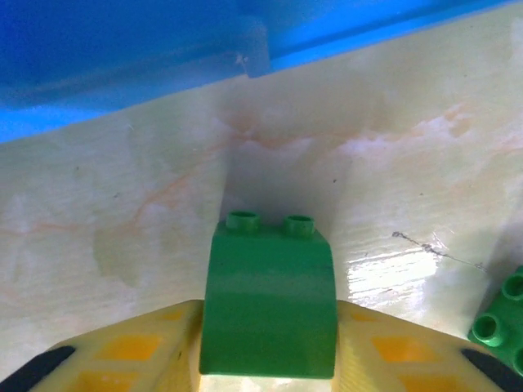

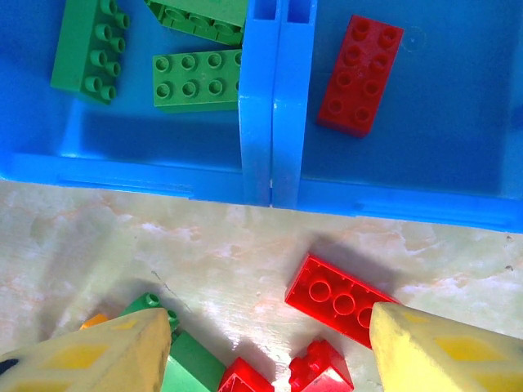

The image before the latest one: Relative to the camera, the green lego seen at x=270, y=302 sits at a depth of 8 centimetres.
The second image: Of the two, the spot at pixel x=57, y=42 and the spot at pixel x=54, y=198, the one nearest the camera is the spot at pixel x=57, y=42.
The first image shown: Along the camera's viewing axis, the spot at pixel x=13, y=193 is 9 centimetres out.
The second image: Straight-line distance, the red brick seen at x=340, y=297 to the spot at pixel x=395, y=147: 10 centimetres.
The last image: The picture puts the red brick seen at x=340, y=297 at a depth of 19 centimetres.
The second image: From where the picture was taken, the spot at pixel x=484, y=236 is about 20 centimetres away.
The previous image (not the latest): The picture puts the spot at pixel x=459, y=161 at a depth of 10 centimetres.
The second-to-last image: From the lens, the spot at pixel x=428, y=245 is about 10 centimetres away.
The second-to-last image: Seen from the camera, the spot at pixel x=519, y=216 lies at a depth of 10 centimetres.
